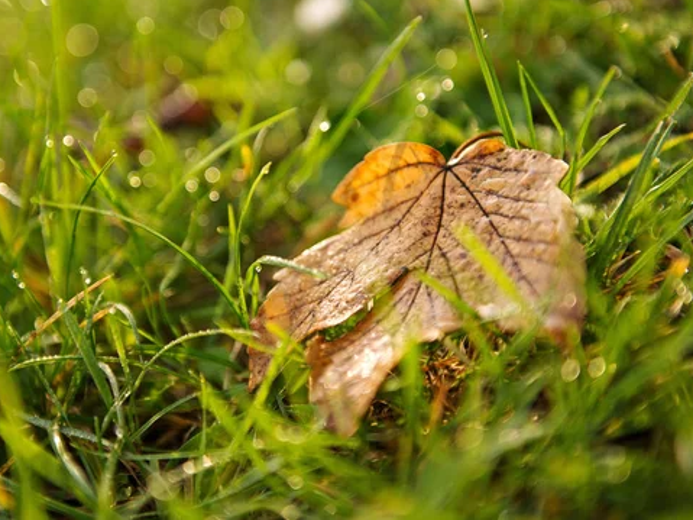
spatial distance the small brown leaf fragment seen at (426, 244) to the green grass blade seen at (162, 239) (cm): 5.0
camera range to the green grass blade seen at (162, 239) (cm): 22.3
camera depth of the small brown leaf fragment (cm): 21.9
